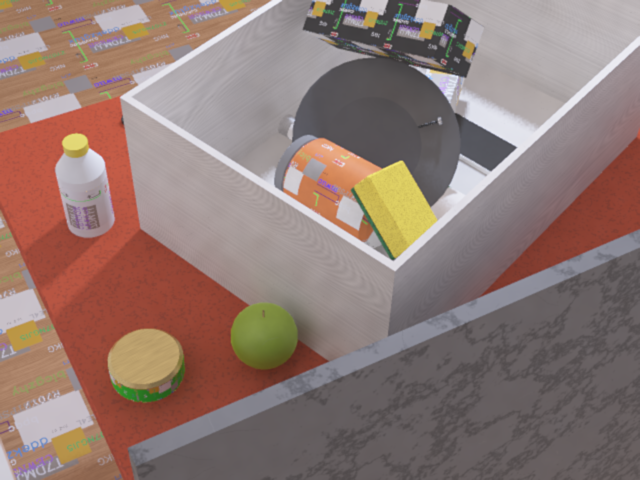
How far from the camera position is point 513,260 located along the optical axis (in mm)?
1318

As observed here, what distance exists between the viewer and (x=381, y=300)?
3.484 feet

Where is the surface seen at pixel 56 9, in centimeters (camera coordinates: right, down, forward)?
(-72.8, -63.7, 284.8)

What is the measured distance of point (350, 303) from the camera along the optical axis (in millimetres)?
1106

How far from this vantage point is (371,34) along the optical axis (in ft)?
4.098

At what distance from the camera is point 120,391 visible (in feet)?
3.806

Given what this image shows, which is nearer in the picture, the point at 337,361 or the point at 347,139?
the point at 337,361

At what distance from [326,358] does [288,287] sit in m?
0.102

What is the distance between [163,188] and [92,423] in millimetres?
850

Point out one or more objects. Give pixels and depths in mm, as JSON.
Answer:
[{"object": "bottle", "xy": [84, 188], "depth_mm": 1272}, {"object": "plate", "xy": [385, 119], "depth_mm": 1308}]

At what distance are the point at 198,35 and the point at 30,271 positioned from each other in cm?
159.2

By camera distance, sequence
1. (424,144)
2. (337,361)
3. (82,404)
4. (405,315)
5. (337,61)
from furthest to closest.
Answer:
(82,404) > (337,61) > (424,144) > (405,315) > (337,361)

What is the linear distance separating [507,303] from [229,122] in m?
0.526

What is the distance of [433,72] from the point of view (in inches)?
56.36

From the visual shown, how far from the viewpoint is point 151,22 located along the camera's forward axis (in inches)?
110.87

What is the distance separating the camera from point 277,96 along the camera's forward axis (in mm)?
1431

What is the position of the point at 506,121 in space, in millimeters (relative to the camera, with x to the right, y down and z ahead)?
(272, -173, 1505)

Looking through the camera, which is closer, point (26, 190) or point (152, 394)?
point (152, 394)
